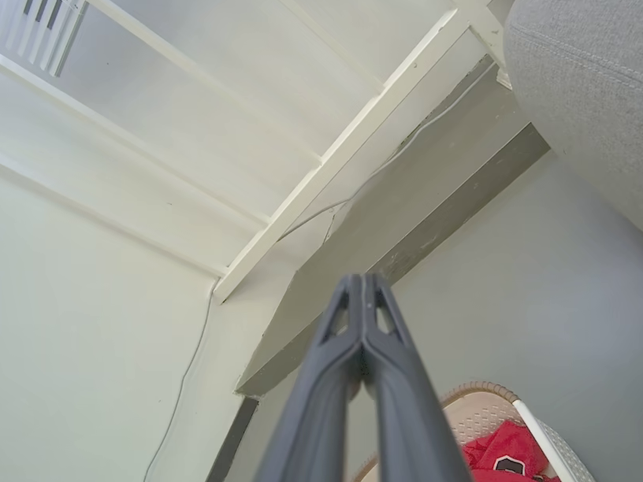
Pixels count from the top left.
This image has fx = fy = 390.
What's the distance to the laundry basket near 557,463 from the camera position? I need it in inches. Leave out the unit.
11.2
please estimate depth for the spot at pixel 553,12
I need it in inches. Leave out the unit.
11.8
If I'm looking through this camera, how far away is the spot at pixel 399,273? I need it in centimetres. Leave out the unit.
79.9
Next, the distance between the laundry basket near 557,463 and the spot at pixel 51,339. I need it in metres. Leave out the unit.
0.940
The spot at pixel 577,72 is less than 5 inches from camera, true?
no
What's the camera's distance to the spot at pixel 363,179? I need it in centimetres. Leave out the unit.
105.1
